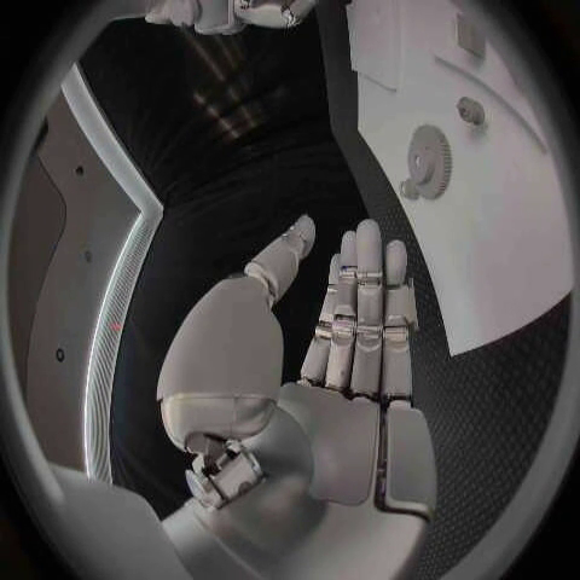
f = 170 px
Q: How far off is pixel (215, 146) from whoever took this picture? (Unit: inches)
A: Pixel (215, 146) sits 40.3 in from the camera.
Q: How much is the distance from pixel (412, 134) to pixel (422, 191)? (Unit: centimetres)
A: Pixel (422, 191) lies at a distance from pixel (412, 134) of about 5.4 cm.
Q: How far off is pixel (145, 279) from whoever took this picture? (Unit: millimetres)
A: Relative to the camera, pixel (145, 279) sits at a depth of 1120 mm.
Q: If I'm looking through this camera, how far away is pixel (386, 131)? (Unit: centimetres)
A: From the lens, pixel (386, 131) is about 16.0 cm away.
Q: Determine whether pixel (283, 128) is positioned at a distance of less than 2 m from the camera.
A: Yes
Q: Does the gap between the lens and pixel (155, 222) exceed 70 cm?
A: Yes
